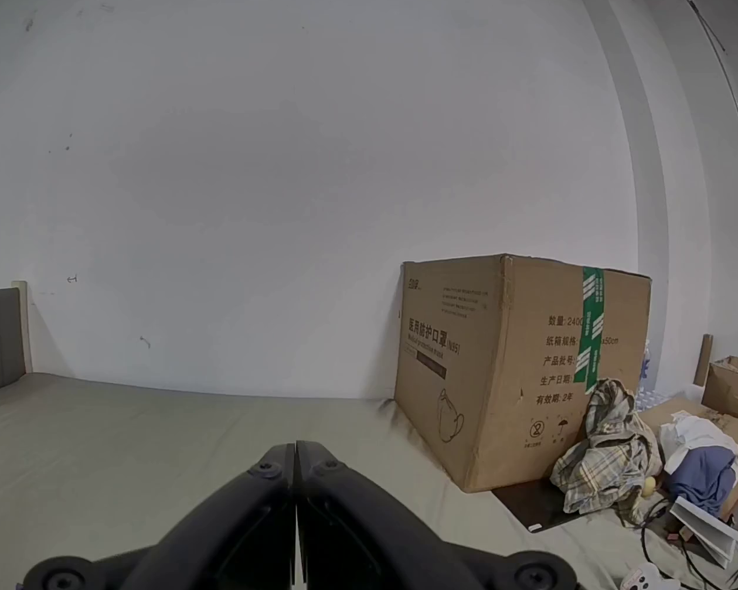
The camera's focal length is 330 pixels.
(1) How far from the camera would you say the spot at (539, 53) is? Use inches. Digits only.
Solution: 49.8
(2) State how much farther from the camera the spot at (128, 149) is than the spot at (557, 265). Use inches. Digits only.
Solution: 11.9
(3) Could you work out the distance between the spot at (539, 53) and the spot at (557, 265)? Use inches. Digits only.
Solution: 54.8
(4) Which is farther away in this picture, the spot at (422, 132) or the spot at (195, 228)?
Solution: spot at (422, 132)
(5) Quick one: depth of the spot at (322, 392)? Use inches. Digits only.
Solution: 45.1
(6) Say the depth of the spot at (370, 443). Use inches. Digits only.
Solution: 32.4
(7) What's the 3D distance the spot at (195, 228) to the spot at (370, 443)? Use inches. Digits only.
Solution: 34.7
